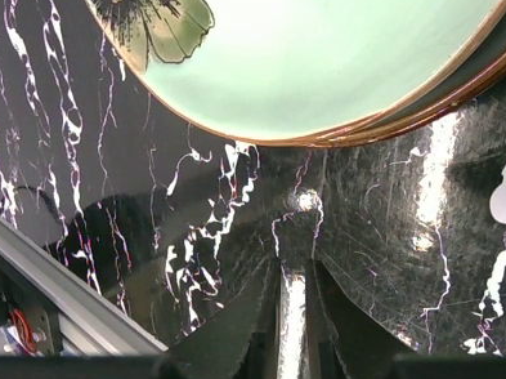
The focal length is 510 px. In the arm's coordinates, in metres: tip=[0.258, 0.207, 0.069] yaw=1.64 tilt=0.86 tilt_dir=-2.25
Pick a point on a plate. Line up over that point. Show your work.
Plate: at (282, 14)
Spot straight below the gripper: (393, 215)
Gap right in the picture ~ -0.022 m
Gap up in the picture ~ 0.072 m
Picture right, in the arm's axes = (cos(yaw), sin(yaw)) = (cos(1.64), sin(1.64)) = (-0.069, 0.998)
Picture up, in the arm's axes = (-sin(yaw), cos(yaw)) = (-0.998, -0.069)
Move = gap right * picture right + gap up * picture up = -0.022 * (-0.069, 0.998) + 0.072 * (-0.998, -0.069) = (-0.070, -0.027) m
Target = tip + move = (0.258, 0.207) + (-0.070, -0.027) = (0.188, 0.180) m
Length of the move = sqrt((-0.070)**2 + (-0.027)**2) = 0.075 m
Lined up before the move (within 0.02 m)? 0.075 >= 0.02, so no
